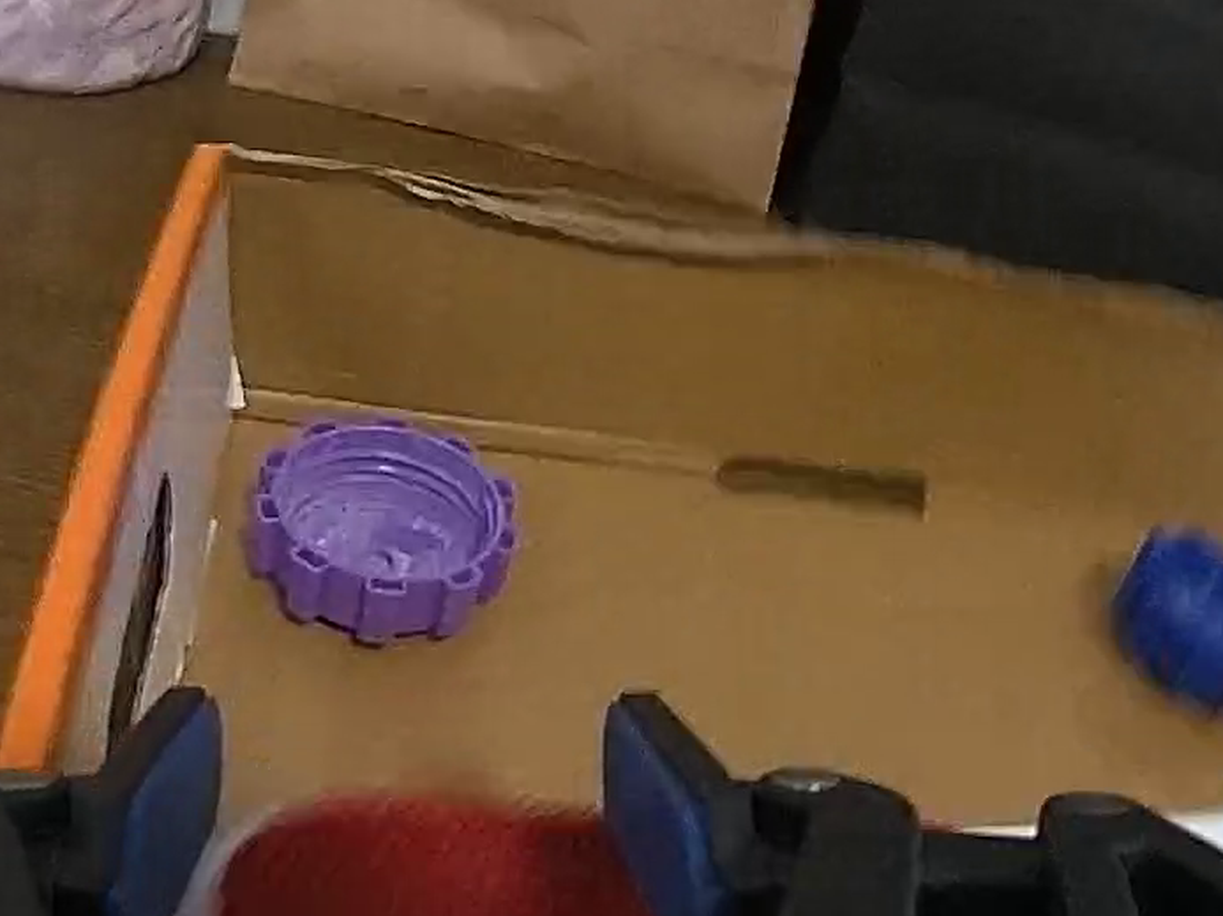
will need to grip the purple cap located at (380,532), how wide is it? Just about 0.052 m.
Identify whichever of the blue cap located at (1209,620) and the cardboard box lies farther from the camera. Farther: the blue cap
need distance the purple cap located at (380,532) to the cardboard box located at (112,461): It comes to 0.082 m.
